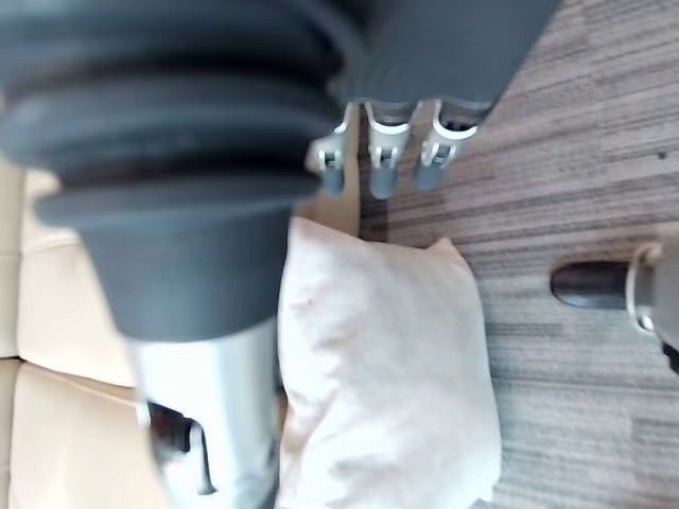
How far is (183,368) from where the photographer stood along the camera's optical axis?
0.210 feet

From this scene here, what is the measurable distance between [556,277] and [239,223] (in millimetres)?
553

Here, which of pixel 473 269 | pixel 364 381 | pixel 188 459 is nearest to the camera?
pixel 188 459

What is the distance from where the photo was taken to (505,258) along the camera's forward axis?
0.522m

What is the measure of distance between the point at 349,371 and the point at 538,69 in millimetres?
579

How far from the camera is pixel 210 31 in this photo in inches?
1.69

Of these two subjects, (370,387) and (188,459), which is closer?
(188,459)

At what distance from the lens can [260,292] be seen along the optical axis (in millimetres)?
64

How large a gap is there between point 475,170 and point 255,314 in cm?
59.3

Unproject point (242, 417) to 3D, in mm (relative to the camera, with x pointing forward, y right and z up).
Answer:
(72, -20, -34)

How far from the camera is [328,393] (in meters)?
0.300

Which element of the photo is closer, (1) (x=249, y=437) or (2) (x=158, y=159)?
(2) (x=158, y=159)

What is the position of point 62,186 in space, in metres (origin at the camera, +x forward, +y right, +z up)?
(0.049, -0.042, 0.012)

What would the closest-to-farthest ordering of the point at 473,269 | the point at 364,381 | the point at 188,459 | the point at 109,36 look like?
the point at 109,36 < the point at 188,459 < the point at 364,381 < the point at 473,269

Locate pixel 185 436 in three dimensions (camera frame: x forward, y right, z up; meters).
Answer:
(0.071, -0.032, -0.038)

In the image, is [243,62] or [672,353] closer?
[243,62]

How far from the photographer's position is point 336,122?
61mm

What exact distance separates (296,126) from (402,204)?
24.04 inches

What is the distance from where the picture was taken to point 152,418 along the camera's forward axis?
0.072 meters

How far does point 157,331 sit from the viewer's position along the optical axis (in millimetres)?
60

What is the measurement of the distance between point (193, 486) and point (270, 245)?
0.061 m

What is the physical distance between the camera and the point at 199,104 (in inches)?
1.71
